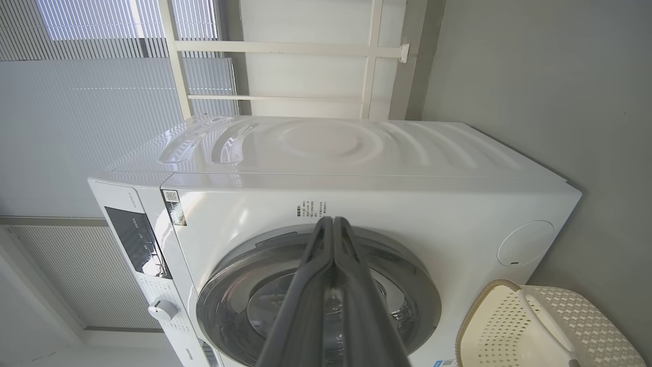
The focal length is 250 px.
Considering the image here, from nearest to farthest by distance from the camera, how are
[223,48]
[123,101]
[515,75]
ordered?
[515,75] < [223,48] < [123,101]

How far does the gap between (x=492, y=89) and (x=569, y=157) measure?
0.272m

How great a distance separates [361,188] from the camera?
372 mm

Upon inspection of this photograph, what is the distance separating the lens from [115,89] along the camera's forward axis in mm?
1095

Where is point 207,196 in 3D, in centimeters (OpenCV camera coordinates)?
(-17.4, 2.2, 36.4)

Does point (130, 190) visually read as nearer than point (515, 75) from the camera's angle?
Yes

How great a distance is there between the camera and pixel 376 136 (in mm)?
577

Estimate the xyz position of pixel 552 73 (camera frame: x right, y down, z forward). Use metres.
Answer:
(0.426, -0.203, 0.448)

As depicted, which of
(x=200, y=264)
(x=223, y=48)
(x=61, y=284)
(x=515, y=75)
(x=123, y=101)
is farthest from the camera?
(x=61, y=284)

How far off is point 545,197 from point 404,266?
0.244 metres

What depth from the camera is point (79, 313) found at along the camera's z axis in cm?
181.8

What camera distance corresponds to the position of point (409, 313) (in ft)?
1.505

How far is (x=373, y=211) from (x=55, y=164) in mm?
1760

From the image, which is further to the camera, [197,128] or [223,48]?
[223,48]

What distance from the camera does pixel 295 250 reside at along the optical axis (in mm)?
369

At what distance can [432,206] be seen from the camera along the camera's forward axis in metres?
0.376

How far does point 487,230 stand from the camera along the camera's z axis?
402mm

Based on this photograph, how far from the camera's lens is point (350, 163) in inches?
17.61

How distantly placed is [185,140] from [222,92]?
67.5 cm

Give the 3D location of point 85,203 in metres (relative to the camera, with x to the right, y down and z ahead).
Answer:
(-1.368, 0.127, 1.369)

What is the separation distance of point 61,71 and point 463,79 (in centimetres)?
164.6

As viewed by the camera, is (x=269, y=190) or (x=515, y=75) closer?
(x=269, y=190)

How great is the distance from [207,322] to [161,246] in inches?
6.17
